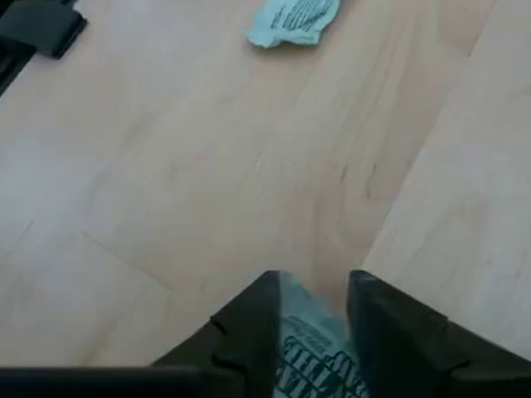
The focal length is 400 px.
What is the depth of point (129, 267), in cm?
10.0
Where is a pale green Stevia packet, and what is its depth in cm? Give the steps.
Position in the image: (293, 16)
Opposite edges: (254, 20), (331, 20)
Span in pixels = 331 - 254 = 77 px
True span: about 2.2 cm
Depth = focal length * true span / span in pixels = 400 * 2.2 / 77 = 11.4 cm
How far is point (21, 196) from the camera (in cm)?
11.5
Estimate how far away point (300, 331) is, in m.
0.085
